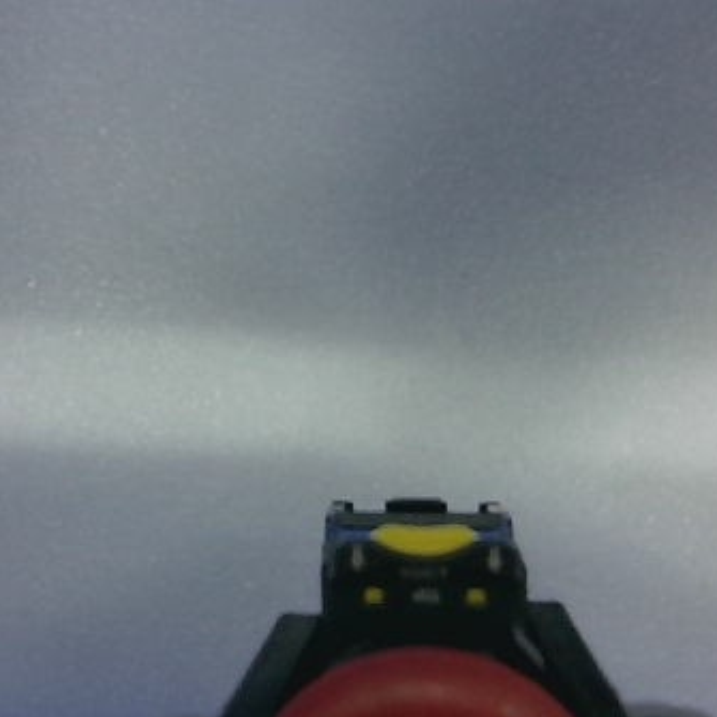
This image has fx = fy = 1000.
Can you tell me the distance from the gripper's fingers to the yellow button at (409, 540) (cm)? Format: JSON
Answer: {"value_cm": 2.6}
